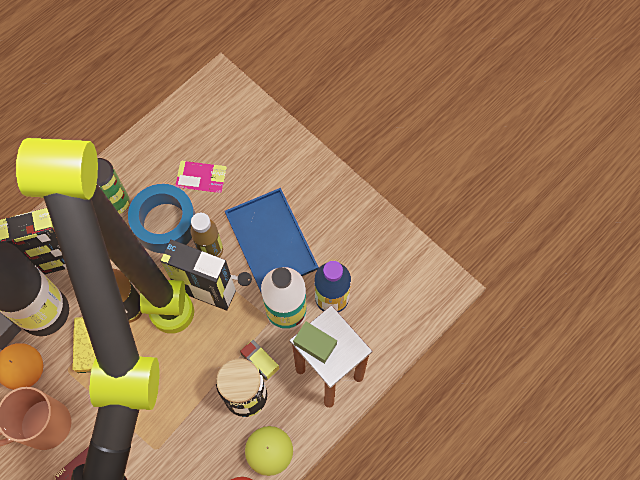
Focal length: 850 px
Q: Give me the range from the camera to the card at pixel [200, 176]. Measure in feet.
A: Looks like 5.1 feet.
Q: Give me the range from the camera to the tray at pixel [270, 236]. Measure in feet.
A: Looks like 4.9 feet.
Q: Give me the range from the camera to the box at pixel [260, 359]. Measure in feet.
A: Looks like 4.6 feet.
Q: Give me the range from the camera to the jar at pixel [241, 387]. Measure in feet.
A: Looks like 4.2 feet.
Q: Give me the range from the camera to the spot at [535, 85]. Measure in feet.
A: Looks like 8.6 feet.
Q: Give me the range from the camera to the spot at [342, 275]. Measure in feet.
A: Looks like 4.4 feet.
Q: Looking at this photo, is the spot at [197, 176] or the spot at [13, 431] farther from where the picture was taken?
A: The spot at [197, 176] is the more distant one.
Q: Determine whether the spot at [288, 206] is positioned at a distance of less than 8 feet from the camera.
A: Yes
